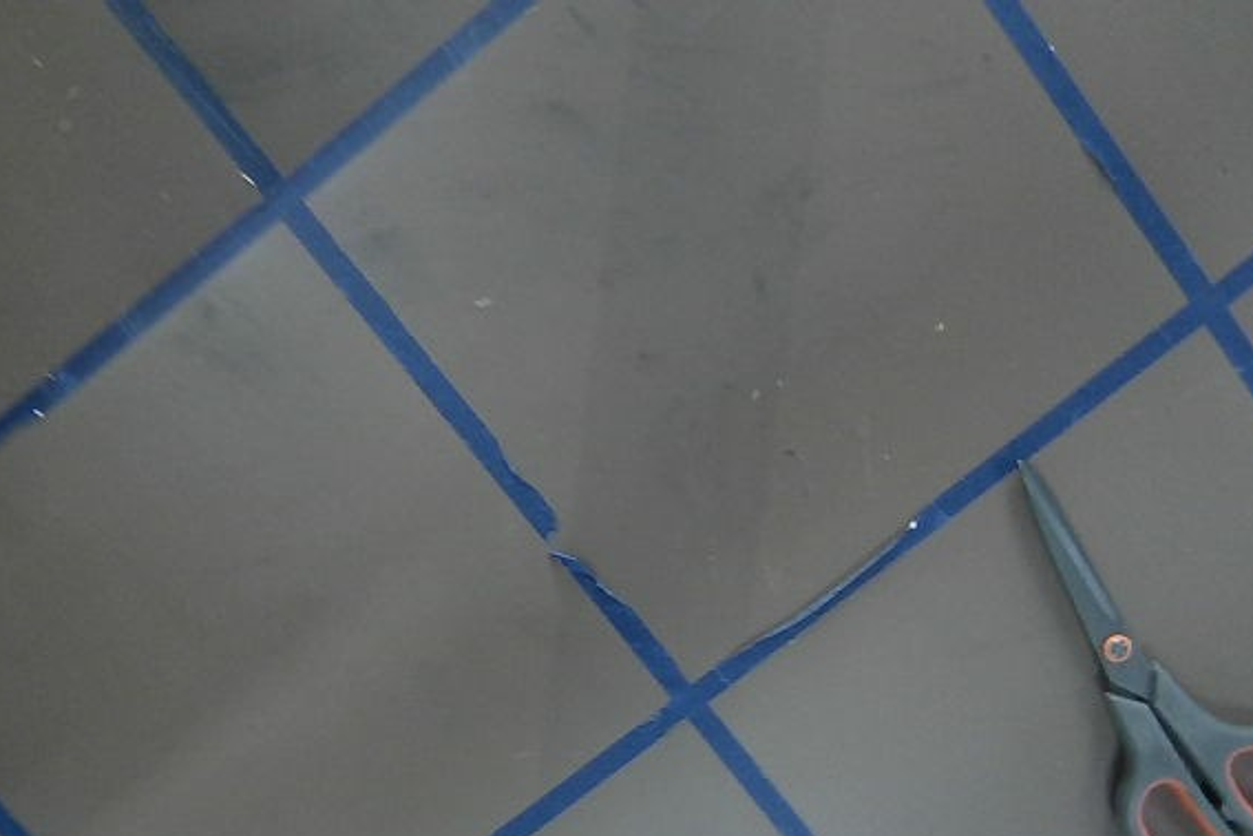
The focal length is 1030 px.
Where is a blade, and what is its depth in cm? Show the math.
Pixel: (1123, 662)
Endpoints: (1023, 463), (1140, 697)
Apparent size = sqrt((1140 - 1023)**2 + (697 - 463)**2) = 262 px
Physical size ~ 10.2 cm
Depth = focal length * physical size / apparent size = 1030 * 10.2 / 262 = 40.1 cm
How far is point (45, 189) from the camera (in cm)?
36.3
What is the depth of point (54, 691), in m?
0.391
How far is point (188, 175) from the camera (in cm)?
36.3
